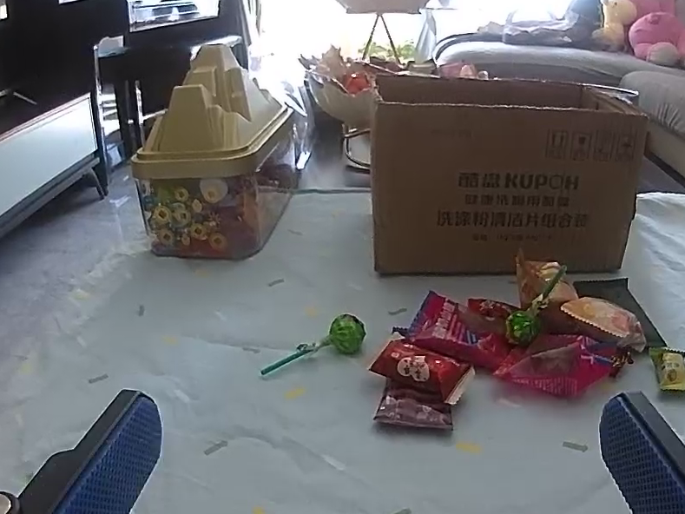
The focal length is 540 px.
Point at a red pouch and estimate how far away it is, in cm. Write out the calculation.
Location: (403, 364)
Edge pixels: (382, 351), (463, 388)
Size in the image = √((463 - 382)² + (388 - 351)²) = 89 px
Physical size ≈ 5.5 cm
Depth = focal length × physical size / size in the image = 540 × 5.5 / 89 = 33.4 cm
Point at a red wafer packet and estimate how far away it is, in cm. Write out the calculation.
Location: (403, 406)
Edge pixels: (379, 401), (453, 419)
Size in the image = √((453 - 379)² + (419 - 401)²) = 76 px
Physical size ≈ 4.5 cm
Depth = focal length × physical size / size in the image = 540 × 4.5 / 76 = 32.0 cm
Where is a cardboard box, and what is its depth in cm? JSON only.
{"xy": [484, 172], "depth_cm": 41.7}
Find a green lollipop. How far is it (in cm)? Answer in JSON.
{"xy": [345, 336], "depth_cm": 35.8}
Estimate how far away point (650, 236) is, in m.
0.535
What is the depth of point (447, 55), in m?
2.104
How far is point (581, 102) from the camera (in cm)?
53.1
